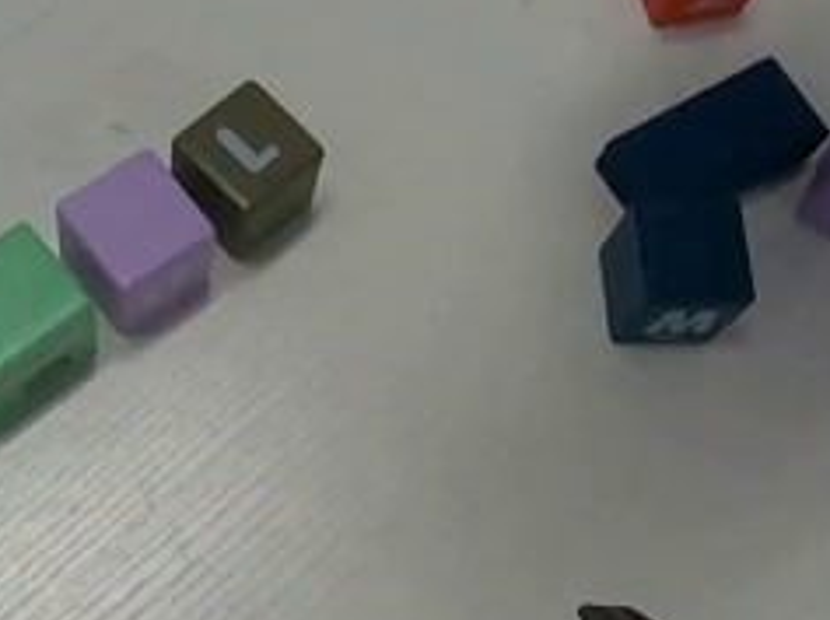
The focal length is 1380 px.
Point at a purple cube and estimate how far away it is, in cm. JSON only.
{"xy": [134, 236], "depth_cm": 34.4}
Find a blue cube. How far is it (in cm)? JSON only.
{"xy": [670, 264], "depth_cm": 35.5}
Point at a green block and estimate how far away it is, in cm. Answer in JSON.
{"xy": [1, 334], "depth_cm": 33.6}
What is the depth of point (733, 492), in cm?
36.9
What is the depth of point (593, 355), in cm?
37.7
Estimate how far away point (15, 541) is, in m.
0.350
